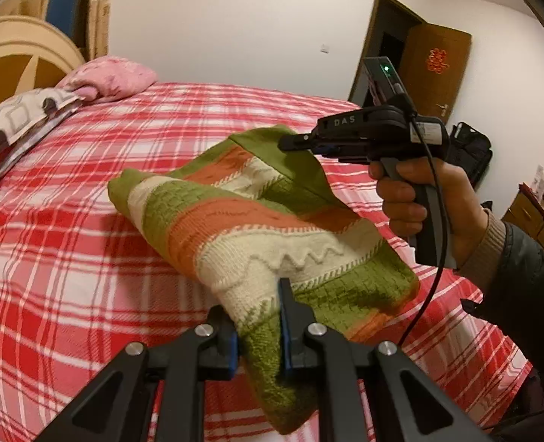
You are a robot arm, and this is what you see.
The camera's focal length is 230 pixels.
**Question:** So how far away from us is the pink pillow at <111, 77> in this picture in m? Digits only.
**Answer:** 0.645

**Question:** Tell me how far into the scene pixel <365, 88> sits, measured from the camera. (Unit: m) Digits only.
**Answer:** 3.631

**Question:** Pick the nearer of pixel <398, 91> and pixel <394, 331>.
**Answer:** pixel <398, 91>

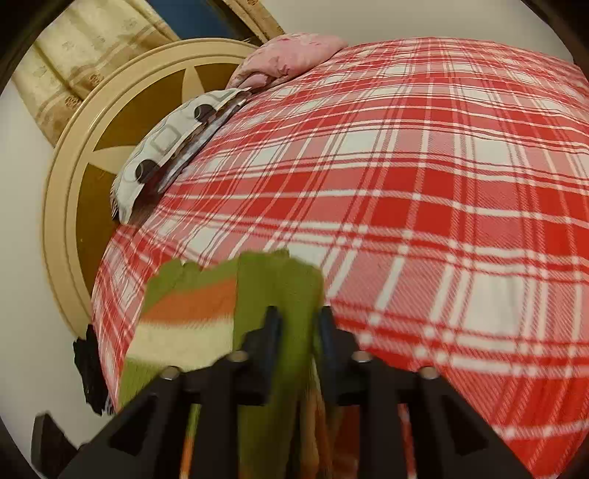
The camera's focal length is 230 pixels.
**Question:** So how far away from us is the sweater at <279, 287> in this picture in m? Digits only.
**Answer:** 0.131

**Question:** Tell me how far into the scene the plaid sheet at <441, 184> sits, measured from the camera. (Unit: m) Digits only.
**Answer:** 0.162

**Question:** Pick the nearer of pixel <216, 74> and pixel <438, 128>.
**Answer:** pixel <438, 128>

